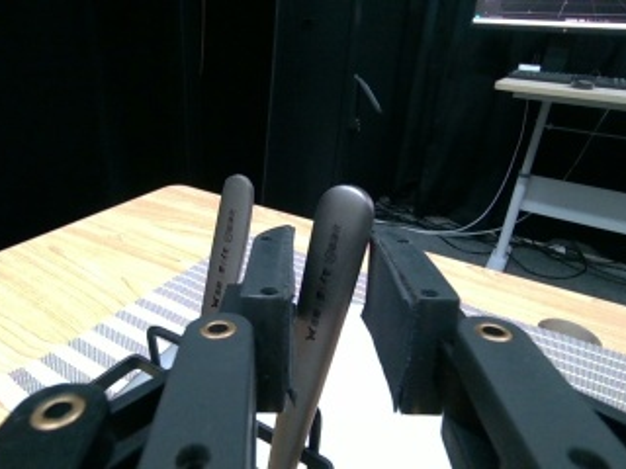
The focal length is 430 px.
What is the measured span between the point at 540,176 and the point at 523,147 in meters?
0.201

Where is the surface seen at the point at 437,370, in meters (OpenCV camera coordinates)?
(0.023, 0.025, 0.078)

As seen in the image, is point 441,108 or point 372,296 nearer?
point 372,296

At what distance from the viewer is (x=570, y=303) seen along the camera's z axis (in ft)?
1.425

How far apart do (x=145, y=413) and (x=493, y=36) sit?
6.739 ft

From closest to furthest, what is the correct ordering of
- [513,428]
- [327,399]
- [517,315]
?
[513,428] → [327,399] → [517,315]

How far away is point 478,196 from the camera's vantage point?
1.994 metres

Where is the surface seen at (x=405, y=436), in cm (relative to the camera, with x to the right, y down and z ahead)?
(5.9, 13.0, 27.4)

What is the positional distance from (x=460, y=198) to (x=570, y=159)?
0.472 meters

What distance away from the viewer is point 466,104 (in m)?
1.902

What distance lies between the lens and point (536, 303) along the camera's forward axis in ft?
1.419

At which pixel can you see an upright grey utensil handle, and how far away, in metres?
(335, 243), 0.083 metres

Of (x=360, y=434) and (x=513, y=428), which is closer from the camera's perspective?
(x=513, y=428)

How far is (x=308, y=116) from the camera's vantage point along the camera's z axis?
1542mm

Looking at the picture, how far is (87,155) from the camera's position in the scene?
1.274 metres

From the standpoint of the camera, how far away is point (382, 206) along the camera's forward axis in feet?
7.289

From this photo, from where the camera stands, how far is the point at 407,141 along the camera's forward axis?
6.936 ft

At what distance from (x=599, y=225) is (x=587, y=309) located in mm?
1380
